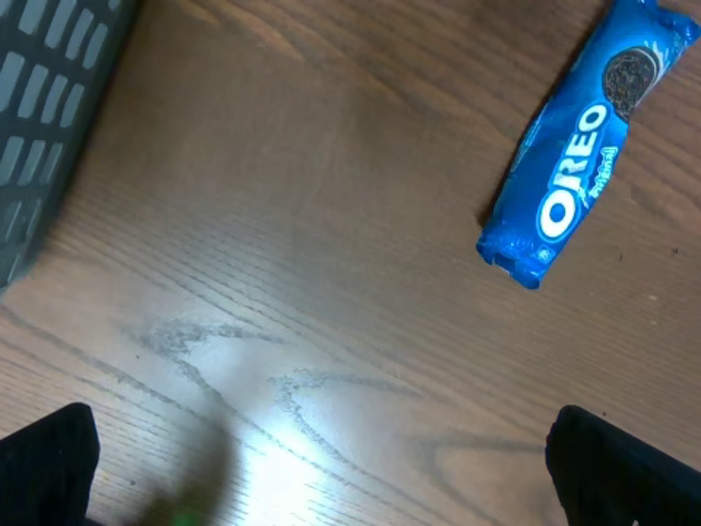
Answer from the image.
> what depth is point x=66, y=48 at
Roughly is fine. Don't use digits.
Two hundred twenty-seven millimetres
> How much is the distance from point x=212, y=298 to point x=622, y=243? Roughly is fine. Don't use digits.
Two hundred ninety-two millimetres
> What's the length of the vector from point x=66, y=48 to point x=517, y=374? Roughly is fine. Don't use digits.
Three hundred forty-eight millimetres
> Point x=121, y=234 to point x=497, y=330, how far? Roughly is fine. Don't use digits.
Two hundred seventy-five millimetres
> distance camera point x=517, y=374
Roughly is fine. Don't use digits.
Three hundred fifty-four millimetres
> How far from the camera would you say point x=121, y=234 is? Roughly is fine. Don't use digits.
Three hundred twenty-one millimetres
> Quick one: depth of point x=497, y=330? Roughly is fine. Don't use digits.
Three hundred forty-eight millimetres
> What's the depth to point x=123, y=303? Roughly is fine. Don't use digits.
Three hundred twenty-seven millimetres
